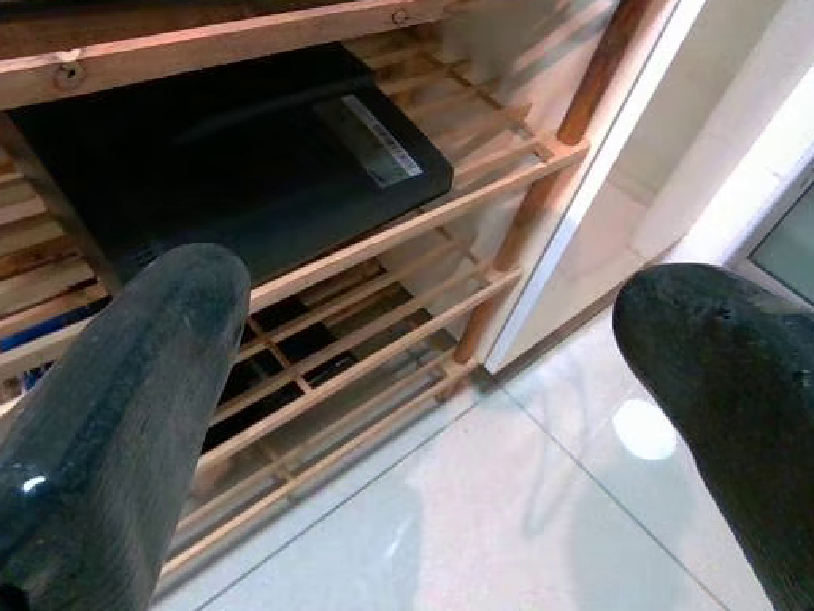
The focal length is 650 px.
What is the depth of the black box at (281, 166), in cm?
45.9
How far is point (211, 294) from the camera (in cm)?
8.6
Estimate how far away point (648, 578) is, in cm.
80.4
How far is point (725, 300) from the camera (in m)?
0.08
